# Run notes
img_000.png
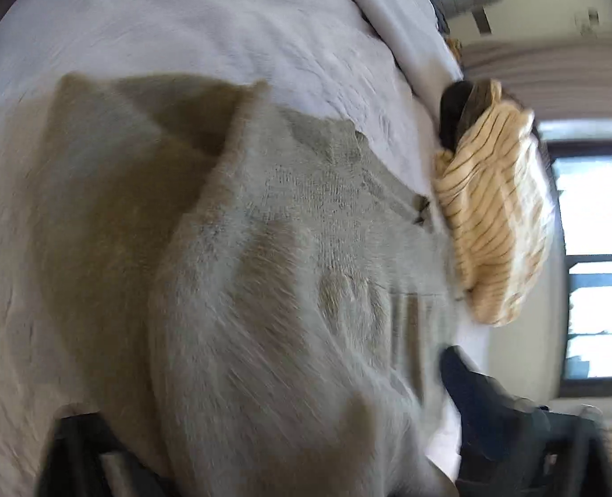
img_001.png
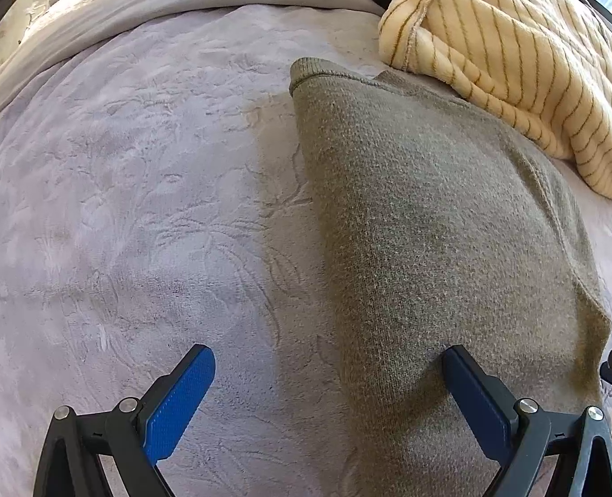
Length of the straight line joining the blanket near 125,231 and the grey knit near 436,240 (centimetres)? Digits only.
17.2

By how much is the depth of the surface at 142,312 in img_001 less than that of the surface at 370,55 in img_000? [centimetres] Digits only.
18.9

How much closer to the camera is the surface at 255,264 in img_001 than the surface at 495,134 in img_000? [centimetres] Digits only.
21.4

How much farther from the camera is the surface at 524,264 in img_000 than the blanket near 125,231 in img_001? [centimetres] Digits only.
31.7

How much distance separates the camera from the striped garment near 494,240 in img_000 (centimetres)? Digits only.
37.3

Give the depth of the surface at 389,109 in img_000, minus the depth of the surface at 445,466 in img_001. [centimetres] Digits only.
24.9

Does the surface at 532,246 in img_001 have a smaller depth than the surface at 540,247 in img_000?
yes

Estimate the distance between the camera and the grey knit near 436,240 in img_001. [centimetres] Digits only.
11.6

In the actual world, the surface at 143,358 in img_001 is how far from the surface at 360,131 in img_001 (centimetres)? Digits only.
16.4

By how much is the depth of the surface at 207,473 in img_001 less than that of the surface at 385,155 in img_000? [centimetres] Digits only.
20.3

